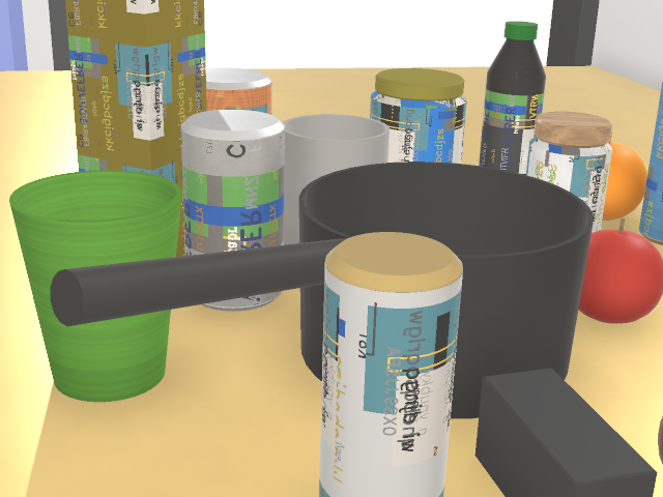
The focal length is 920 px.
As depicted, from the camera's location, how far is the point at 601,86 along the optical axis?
1367 millimetres

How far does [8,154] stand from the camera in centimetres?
93.5

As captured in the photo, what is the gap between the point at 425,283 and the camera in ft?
1.09

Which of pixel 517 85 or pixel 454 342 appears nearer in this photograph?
pixel 454 342

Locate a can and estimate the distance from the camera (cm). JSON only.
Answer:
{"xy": [233, 187], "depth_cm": 57.4}

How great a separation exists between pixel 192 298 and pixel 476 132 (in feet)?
2.46

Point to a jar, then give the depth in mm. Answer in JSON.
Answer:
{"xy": [421, 114], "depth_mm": 811}

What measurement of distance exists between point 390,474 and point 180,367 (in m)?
0.21

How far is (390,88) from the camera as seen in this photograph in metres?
0.82

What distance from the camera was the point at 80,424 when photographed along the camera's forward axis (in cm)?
48.0

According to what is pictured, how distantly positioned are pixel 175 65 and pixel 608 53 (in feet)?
3.41

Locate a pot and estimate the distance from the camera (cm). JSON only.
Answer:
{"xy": [403, 197], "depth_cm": 61.5}

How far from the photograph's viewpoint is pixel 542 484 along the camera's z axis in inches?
15.36

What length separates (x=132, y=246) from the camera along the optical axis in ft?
1.52

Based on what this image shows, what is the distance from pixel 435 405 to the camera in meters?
0.35

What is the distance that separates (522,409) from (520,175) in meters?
0.21

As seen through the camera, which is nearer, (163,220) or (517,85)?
(163,220)

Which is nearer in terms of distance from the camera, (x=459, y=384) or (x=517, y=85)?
(x=459, y=384)

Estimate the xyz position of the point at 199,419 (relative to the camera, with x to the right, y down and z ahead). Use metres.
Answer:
(-0.069, 0.090, 0.486)

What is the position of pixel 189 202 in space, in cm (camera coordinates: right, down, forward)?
(-9.1, -3.0, 59.2)
